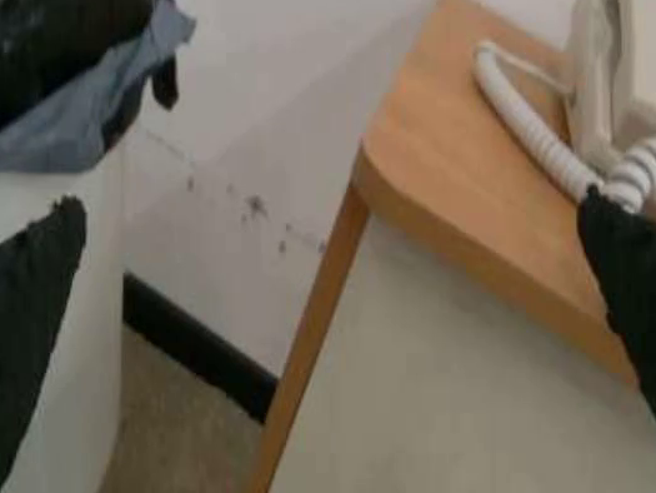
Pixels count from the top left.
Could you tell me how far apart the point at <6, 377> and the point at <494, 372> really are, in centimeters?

roughly 20.6 cm

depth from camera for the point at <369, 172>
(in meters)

roughly 0.239 m

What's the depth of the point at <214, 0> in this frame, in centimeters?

roughly 58.9 cm

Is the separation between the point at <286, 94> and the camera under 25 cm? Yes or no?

no

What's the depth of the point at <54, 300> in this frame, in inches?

roughly 4.3 in

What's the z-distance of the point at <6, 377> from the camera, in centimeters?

roughly 9.0 cm

